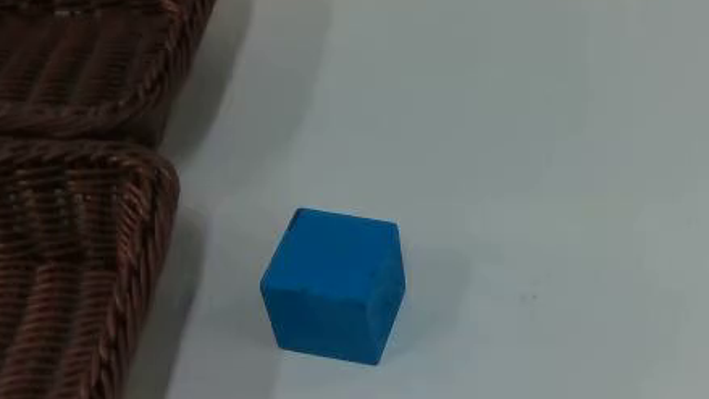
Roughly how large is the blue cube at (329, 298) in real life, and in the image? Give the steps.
True size: about 6.7 cm
Endpoints: (320, 354), (345, 215)
Size in pixels = sqrt((345 - 320)^2 + (354 - 215)^2) = 141 px
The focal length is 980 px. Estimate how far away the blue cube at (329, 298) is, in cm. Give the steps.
Distance from the camera = focal length * true size / size in pixels = 980 * 6.7 / 141 = 46.6 cm
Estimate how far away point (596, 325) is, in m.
0.482
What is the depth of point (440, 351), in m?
0.473
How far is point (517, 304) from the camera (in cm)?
49.1
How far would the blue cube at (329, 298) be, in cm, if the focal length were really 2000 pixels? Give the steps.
Distance from the camera = focal length * true size / size in pixels = 2000 * 6.7 / 141 = 95.0 cm
